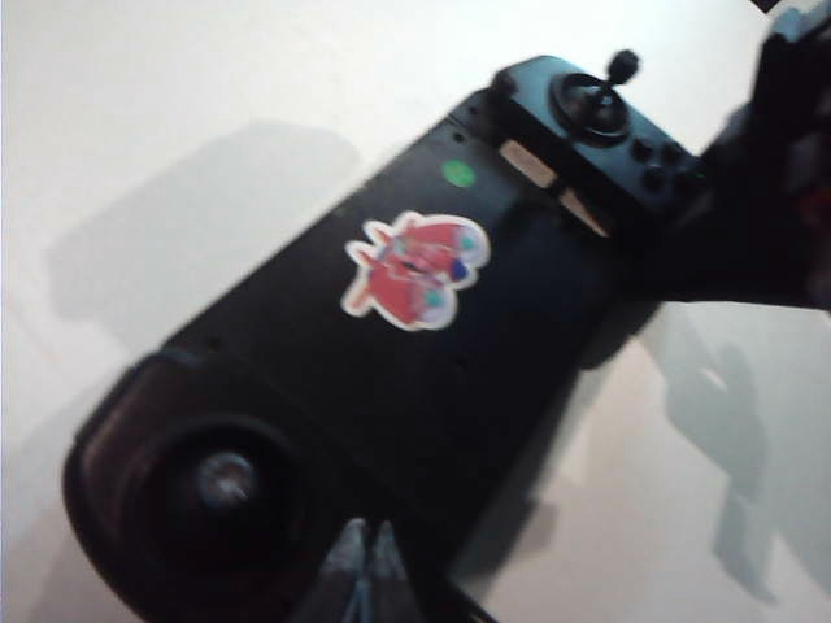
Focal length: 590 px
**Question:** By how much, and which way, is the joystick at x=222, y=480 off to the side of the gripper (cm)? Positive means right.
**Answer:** -2.8

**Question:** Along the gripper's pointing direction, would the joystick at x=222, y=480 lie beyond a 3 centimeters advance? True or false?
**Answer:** False.

